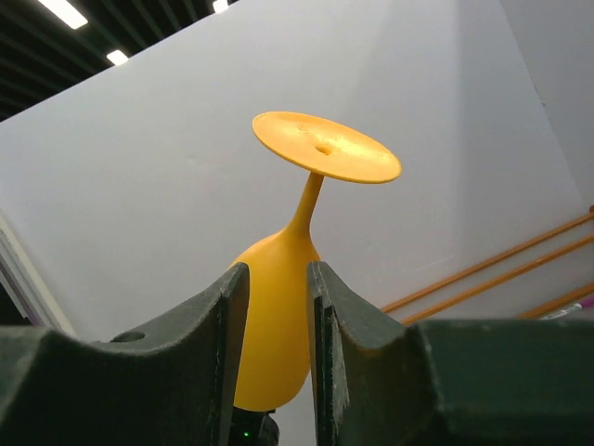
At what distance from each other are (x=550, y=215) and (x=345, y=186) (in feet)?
1.373

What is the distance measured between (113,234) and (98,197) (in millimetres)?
76

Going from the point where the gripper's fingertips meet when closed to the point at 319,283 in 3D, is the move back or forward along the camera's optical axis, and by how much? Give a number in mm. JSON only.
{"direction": "back", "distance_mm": 37}

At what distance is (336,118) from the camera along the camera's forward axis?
27.18 inches

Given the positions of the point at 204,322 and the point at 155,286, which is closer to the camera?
the point at 204,322

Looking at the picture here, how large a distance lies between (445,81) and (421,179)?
19.1cm

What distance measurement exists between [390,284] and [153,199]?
0.491 m

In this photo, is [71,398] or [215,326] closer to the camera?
[71,398]

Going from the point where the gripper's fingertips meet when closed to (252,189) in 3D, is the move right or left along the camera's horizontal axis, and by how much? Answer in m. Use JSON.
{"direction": "left", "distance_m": 0.078}

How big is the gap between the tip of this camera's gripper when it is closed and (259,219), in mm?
561

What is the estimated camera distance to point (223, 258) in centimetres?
71.2

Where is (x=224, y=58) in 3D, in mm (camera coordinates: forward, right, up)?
(674, -136, 312)

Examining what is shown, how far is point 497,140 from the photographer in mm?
704

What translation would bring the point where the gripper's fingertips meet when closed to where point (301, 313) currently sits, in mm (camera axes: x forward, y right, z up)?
(61, 10, -33)

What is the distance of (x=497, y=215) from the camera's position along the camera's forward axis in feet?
2.362

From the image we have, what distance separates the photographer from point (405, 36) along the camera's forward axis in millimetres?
679

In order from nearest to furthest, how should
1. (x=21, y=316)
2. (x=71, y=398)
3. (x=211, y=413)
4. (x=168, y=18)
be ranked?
(x=71, y=398), (x=211, y=413), (x=21, y=316), (x=168, y=18)

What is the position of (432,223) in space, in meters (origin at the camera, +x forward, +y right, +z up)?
(0.717, 0.264, 0.006)

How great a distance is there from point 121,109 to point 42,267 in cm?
34.2

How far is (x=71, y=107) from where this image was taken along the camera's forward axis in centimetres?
67.3

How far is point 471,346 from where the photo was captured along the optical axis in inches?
1.32

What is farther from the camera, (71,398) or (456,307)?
(456,307)

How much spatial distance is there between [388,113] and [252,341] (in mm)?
595

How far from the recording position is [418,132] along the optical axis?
0.698 metres

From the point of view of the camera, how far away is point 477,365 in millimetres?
32

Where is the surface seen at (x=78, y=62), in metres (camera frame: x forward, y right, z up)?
(2.667, -1.620, 1.209)

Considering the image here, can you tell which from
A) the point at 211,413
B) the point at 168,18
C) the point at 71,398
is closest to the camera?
the point at 71,398
